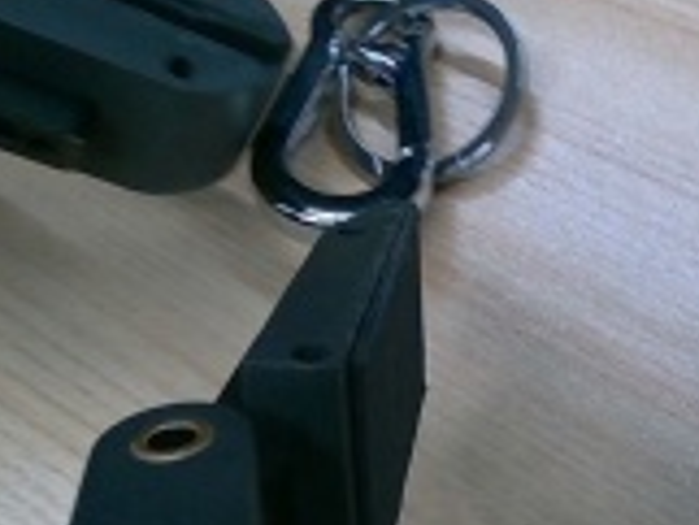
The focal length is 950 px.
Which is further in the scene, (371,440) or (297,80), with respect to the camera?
(297,80)

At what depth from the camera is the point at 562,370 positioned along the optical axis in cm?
11.3

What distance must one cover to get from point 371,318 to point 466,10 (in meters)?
0.075

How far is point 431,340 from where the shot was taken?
121 millimetres

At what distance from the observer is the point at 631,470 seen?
0.105 metres

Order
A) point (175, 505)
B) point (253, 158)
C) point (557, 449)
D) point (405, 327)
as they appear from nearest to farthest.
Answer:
1. point (175, 505)
2. point (405, 327)
3. point (557, 449)
4. point (253, 158)

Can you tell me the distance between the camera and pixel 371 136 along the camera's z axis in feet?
0.457

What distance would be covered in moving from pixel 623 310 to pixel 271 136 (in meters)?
0.052

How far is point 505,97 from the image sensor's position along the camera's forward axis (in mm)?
129

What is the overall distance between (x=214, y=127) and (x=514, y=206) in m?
0.040

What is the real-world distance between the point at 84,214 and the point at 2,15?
0.047m

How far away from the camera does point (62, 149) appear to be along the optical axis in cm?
11.7

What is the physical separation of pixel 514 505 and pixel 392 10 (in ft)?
0.243

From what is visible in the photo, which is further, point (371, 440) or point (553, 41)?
point (553, 41)

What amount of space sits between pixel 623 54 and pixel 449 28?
0.091 ft

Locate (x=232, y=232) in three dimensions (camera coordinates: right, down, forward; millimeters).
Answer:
(-16, -4, 139)

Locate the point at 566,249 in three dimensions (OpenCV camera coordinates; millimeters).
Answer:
(28, -2, 121)

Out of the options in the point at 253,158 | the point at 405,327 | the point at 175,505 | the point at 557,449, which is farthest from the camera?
the point at 253,158

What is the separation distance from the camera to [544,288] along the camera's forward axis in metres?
0.119

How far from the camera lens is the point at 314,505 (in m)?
0.071

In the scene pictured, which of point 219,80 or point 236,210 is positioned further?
point 236,210

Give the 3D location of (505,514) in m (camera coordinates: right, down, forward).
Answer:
(0.018, 0.029, 0.107)

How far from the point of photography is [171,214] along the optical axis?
0.471 feet
